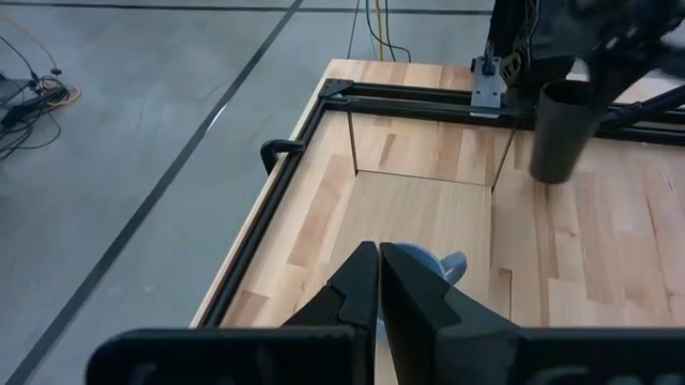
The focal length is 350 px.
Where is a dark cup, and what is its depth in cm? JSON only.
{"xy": [567, 121], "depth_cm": 43.8}
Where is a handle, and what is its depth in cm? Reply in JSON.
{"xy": [453, 262], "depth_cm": 33.7}
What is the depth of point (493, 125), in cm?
62.3
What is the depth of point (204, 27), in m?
2.89
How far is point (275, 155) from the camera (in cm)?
63.0
